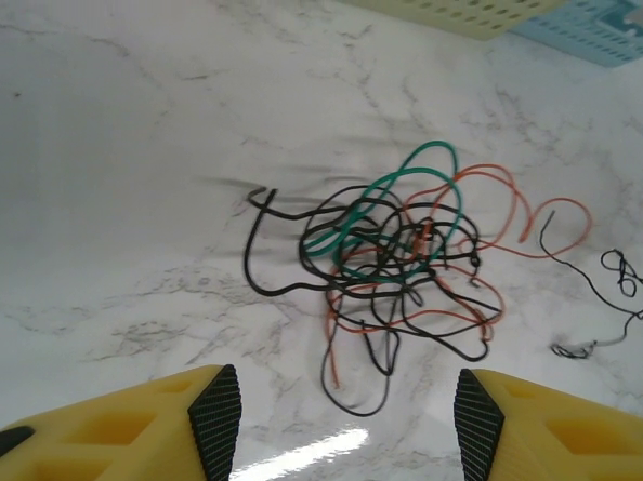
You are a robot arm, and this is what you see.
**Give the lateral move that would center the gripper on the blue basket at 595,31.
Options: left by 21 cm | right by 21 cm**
right by 21 cm

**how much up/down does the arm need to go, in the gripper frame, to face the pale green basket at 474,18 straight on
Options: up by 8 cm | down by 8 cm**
up by 8 cm

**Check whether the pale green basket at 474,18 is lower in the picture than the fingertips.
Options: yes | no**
no

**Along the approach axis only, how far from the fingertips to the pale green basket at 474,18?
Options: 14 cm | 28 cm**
28 cm

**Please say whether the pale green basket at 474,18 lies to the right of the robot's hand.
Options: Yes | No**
Yes

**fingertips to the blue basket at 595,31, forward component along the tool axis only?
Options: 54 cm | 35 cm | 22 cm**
35 cm

